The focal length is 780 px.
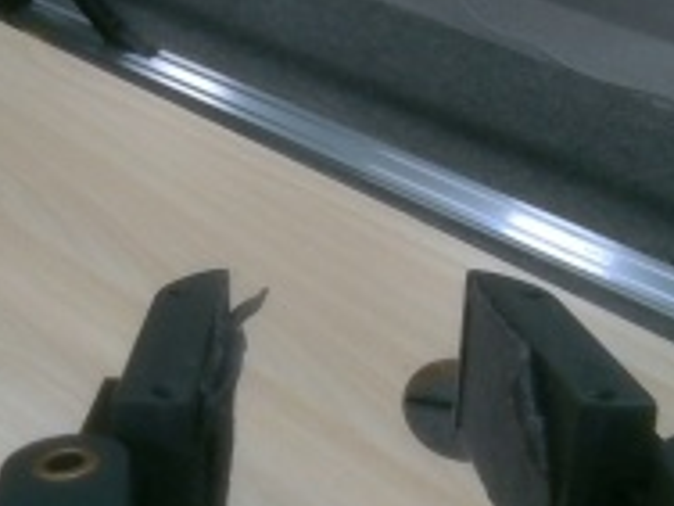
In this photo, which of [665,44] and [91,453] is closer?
[91,453]

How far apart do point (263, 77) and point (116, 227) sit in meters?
1.151

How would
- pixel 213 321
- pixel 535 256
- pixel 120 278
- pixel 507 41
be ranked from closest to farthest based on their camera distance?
pixel 213 321 → pixel 120 278 → pixel 535 256 → pixel 507 41

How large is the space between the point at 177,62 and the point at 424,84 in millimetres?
474

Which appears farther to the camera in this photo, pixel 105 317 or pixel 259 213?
pixel 259 213

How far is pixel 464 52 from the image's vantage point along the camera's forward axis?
61.61 inches

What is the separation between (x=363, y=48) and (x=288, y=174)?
119.3 cm

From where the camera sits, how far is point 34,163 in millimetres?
422

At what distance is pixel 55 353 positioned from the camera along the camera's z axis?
0.344 m

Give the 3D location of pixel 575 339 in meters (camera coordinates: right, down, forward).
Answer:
(0.025, 0.009, 0.086)

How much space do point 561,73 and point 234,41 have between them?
636mm

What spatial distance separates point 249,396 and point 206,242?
0.303 feet

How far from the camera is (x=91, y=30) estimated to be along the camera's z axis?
5.110ft

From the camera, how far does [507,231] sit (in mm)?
1243

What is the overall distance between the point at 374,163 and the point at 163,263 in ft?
3.173

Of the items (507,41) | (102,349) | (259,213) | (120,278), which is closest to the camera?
(102,349)

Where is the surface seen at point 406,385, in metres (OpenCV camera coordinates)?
(0.030, 0.058, 0.343)

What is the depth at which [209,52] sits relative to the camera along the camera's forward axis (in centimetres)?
154.4

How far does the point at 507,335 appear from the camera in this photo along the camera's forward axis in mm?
89

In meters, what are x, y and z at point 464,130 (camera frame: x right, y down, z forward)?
(0.222, -0.215, 1.416)

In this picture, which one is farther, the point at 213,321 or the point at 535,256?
the point at 535,256

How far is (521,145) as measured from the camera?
1.398m

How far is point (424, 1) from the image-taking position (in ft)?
5.481
